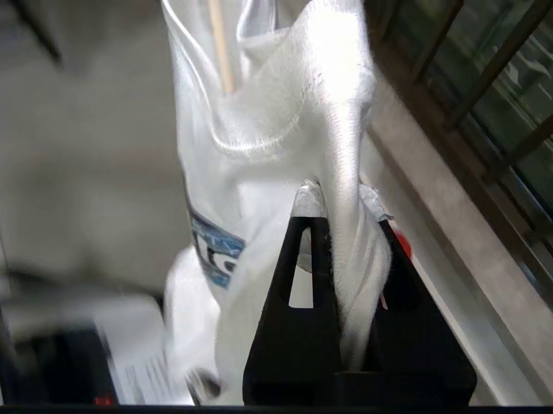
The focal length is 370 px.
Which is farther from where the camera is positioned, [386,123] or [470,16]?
[386,123]

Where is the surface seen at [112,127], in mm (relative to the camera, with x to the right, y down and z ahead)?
(-471, -229, 1105)

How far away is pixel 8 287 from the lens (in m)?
0.624

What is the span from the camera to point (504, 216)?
64.6cm

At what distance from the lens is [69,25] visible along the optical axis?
50.23 inches

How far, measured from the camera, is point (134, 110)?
3.726 feet

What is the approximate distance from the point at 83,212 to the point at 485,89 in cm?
95.1

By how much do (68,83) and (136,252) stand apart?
0.609m

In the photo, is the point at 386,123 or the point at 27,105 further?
the point at 27,105

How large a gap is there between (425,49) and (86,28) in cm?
112.2

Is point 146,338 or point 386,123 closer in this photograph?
point 146,338

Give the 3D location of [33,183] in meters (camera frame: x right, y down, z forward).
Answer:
(-0.631, -0.062, 1.013)

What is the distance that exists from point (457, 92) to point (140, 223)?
797 millimetres

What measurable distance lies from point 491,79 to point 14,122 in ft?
3.947

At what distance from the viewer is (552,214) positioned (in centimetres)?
62.6

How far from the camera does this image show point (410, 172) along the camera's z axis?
2.433ft

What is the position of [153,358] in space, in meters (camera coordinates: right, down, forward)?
(-0.188, 0.234, 0.585)

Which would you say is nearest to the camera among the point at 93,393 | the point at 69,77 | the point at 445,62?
the point at 93,393

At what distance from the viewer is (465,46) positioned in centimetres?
63.3

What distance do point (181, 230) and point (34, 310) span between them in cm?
40.3

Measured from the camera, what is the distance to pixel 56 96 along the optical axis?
1143 millimetres

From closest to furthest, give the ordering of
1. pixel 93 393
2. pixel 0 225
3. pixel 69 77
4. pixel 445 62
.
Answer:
pixel 93 393 < pixel 445 62 < pixel 0 225 < pixel 69 77

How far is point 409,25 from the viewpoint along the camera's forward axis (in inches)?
29.10
